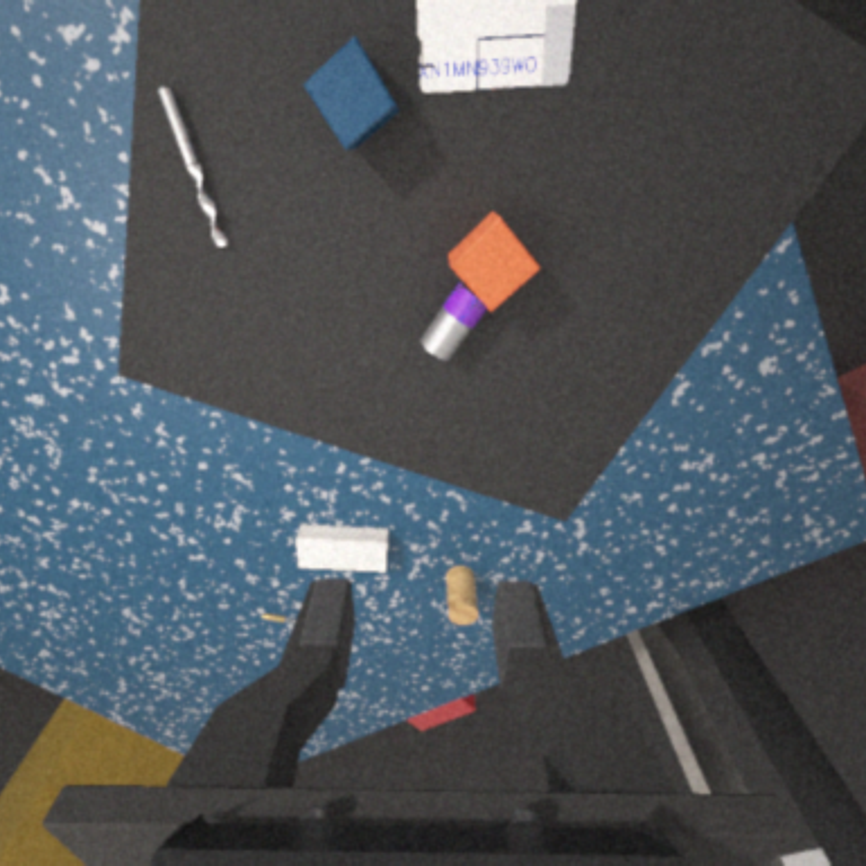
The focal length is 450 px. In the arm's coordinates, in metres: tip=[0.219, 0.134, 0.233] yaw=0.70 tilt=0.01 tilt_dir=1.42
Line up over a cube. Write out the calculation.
Cube: pixel (492, 262)
Where the gripper would land: (425, 320)
Offset right in the image ≈ 0.040 m
Offset up in the image ≈ 0.050 m
Image right, in the arm's axes = (cos(yaw), sin(yaw)) = (cos(0.70), sin(0.70)) = (0.765, 0.644)
Image up, in the arm's axes = (-sin(yaw), cos(yaw)) = (-0.644, 0.765)
Move = offset right × image right + offset up × image up = 0.040 × (0.765, 0.644) + 0.050 × (-0.644, 0.765) = (-0.002, 0.064) m
Goal = tip + move = (0.219, 0.134) + (-0.002, 0.064) = (0.217, 0.198) m
Distance to move = √((-0.002)² + 0.064²) = 0.064 m
Lined up before moving (within 0.02 m)? 0.064 ≥ 0.02, so no
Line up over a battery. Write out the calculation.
Battery: pixel (454, 323)
Where the gripper would land: (425, 320)
Offset right in the image ≈ 0.020 m
Offset up in the image ≈ 0.007 m
Image right, in the arm's axes = (cos(yaw), sin(yaw)) = (cos(0.70), sin(0.70)) = (0.765, 0.644)
Image up, in the arm's axes = (-sin(yaw), cos(yaw)) = (-0.644, 0.765)
Move = offset right × image right + offset up × image up = 0.020 × (0.765, 0.644) + 0.007 × (-0.644, 0.765) = (0.011, 0.018) m
Goal = tip + move = (0.219, 0.134) + (0.011, 0.018) = (0.230, 0.152) m
Distance to move = √(0.011² + 0.018²) = 0.021 m
Lined up before moving (within 0.02 m)? 0.021 ≥ 0.02, so no
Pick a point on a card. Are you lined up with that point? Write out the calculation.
Card: pixel (495, 43)
Where the gripper would land: (425, 320)
Offset right in the image ≈ 0.037 m
Offset up in the image ≈ 0.160 m
Image right, in the arm's axes = (cos(yaw), sin(yaw)) = (cos(0.70), sin(0.70)) = (0.765, 0.644)
Image up, in the arm's axes = (-sin(yaw), cos(yaw)) = (-0.644, 0.765)
Move = offset right × image right + offset up × image up = 0.037 × (0.765, 0.644) + 0.160 × (-0.644, 0.765) = (-0.075, 0.146) m
Goal = tip + move = (0.219, 0.134) + (-0.075, 0.146) = (0.144, 0.280) m
Distance to move = √((-0.075)² + 0.146²) = 0.164 m
Lined up (within 0.02 m)? 0.164 ≥ 0.02, so no
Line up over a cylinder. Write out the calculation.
Cylinder: pixel (461, 596)
Where the gripper would land: (425, 320)
Offset right in the image ≈ 0.038 m
Offset up in the image ≈ -0.262 m
Image right, in the arm's axes = (cos(yaw), sin(yaw)) = (cos(0.70), sin(0.70)) = (0.765, 0.644)
Image up, in the arm's axes = (-sin(yaw), cos(yaw)) = (-0.644, 0.765)
Move = offset right × image right + offset up × image up = 0.038 × (0.765, 0.644) + (-0.262) × (-0.644, 0.765) = (0.198, -0.176) m
Goal = tip + move = (0.219, 0.134) + (0.198, -0.176) = (0.417, -0.042) m
Distance to move = √(0.198² + (-0.176)²) = 0.265 m
Lined up before moving (within 0.02 m)? 0.265 ≥ 0.02, so no
